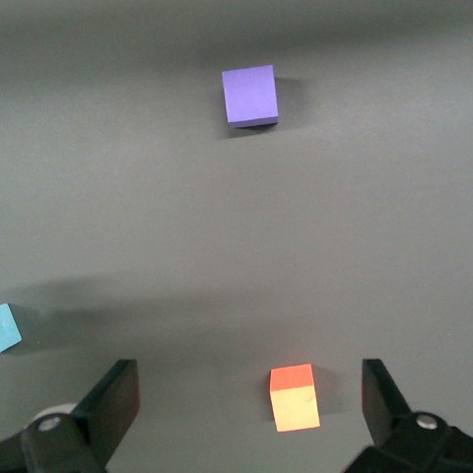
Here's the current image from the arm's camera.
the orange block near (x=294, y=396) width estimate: 6.4 centimeters.
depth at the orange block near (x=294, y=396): 51.5 centimeters.
